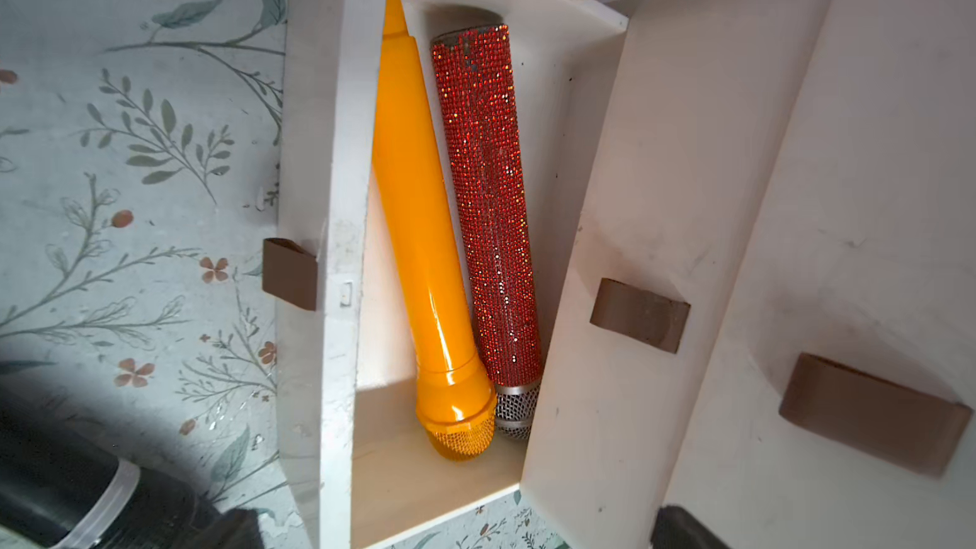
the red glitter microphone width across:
3.5 cm
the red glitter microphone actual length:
21.1 cm
